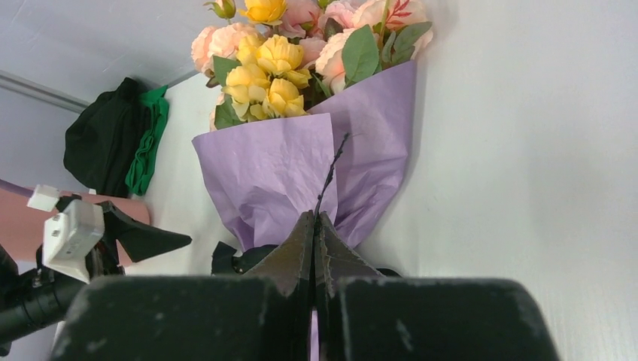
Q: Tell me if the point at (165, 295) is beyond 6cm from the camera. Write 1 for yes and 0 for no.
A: 0
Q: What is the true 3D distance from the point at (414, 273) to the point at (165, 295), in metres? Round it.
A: About 0.27m apart.
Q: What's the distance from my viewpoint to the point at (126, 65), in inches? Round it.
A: 26in or so.
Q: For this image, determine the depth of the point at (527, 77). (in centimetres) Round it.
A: Around 26cm.
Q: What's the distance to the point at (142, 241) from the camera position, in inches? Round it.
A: 16in, roughly.
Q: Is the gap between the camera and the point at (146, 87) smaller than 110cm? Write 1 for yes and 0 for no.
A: 1
